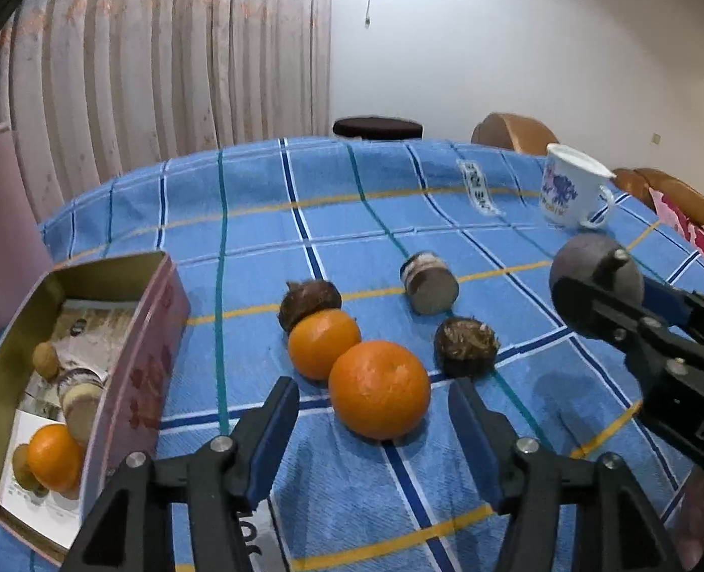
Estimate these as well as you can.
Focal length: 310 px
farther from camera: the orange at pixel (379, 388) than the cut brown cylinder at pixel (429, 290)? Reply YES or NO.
NO.
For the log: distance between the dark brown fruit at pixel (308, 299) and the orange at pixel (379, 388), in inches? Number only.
2.7
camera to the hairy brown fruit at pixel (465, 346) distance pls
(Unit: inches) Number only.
6.3
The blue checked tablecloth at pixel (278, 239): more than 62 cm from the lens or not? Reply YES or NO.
NO.
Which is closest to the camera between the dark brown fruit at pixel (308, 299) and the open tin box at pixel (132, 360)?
open tin box
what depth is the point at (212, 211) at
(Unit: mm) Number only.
320
